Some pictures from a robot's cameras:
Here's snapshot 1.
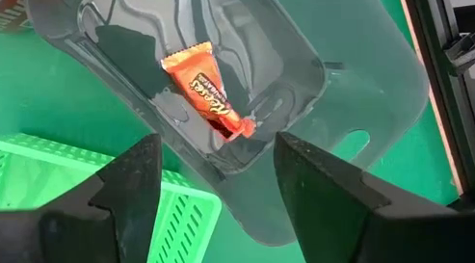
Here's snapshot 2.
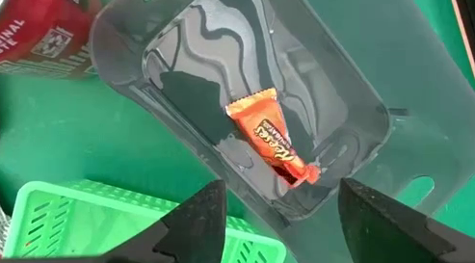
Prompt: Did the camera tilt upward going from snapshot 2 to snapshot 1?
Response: no

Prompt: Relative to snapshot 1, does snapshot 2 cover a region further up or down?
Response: up

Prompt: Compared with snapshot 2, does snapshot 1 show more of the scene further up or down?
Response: down

